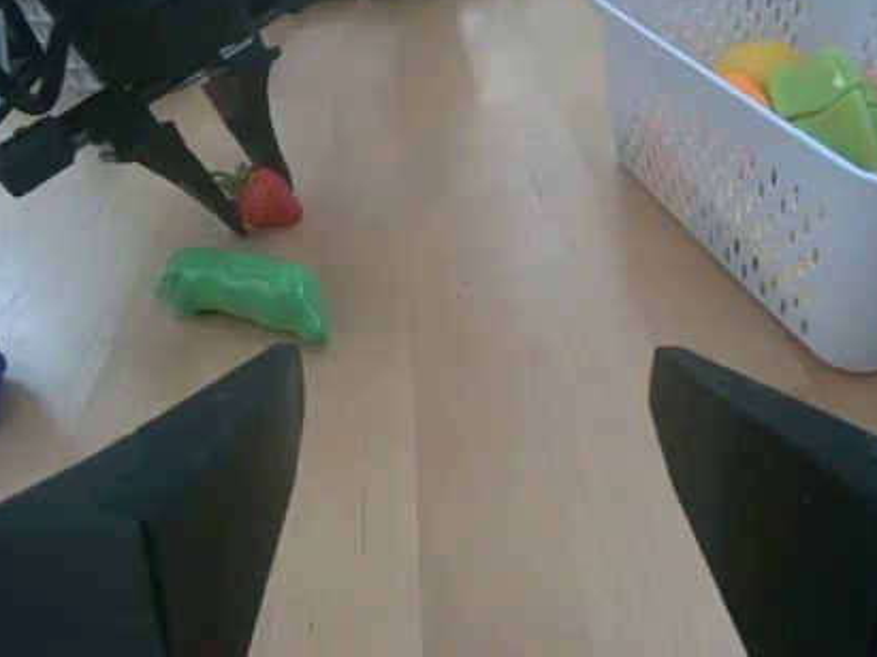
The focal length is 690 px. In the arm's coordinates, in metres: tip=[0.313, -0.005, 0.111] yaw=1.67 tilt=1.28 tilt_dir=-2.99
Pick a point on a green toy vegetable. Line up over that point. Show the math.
Green toy vegetable: pixel (244, 284)
Where the gripper would land: below the image
Offset right in the image ≈ -0.104 m
Offset up in the image ≈ 0.157 m
Image right, in the arm's axes = (cos(yaw), sin(yaw)) = (cos(1.67), sin(1.67)) = (-0.099, 0.995)
Image up, in the arm's axes = (-sin(yaw), cos(yaw)) = (-0.995, -0.099)
Move = offset right * image right + offset up * image up = -0.104 * (-0.099, 0.995) + 0.157 * (-0.995, -0.099) = (-0.146, -0.119) m
New position = tip + move = (0.313, -0.005) + (-0.146, -0.119) = (0.167, -0.124) m
Distance to move = sqrt((-0.146)^2 + (-0.119)^2) = 0.188 m
Lined up to begin with (within 0.02 m)? 0.188 >= 0.02, so no
